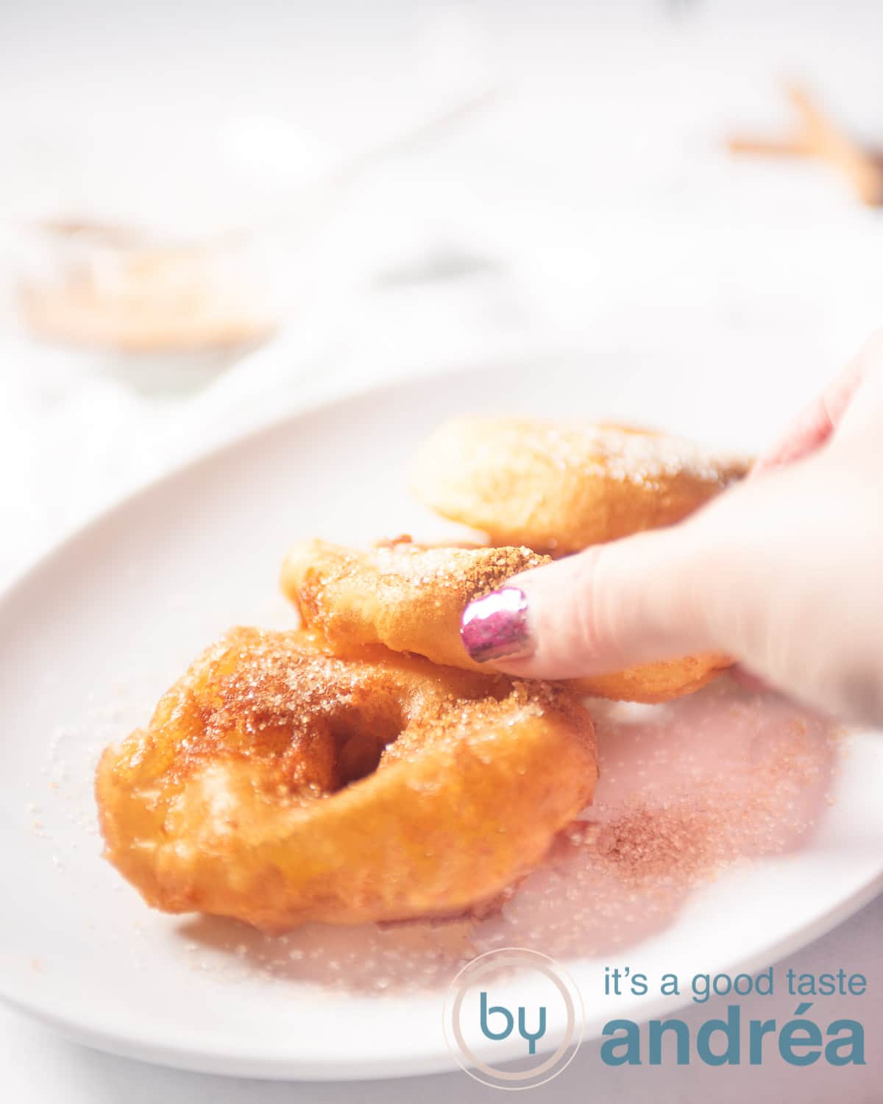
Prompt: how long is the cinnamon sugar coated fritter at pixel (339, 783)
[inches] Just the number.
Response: 3.2

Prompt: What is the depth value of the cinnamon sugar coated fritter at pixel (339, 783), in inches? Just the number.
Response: 11.6

